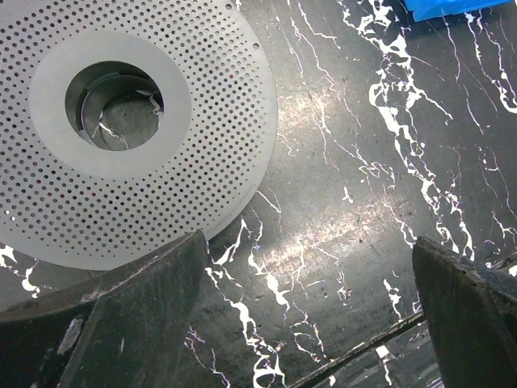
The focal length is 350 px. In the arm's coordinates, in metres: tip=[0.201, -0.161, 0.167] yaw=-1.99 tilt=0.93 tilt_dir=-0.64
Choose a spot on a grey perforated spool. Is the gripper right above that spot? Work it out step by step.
Grey perforated spool: at (83, 204)
Spot straight below the gripper: (259, 221)
Error right in the image ≈ -0.113 m
Error up in the image ≈ 0.014 m
Image right, in the arm's axes = (cos(yaw), sin(yaw)) = (cos(-1.99), sin(-1.99)) = (-0.407, -0.913)
Image up, in the arm's axes = (-sin(yaw), cos(yaw)) = (0.913, -0.407)
Move = error right × image right + error up × image up = -0.113 × (-0.407, -0.913) + 0.014 × (0.913, -0.407) = (0.059, 0.097) m
New position = tip + move = (0.201, -0.161) + (0.059, 0.097) = (0.260, -0.064) m
Distance to move = √(0.059² + 0.097²) = 0.114 m
Lined up (within 0.02 m)? 0.114 ≥ 0.02, so no
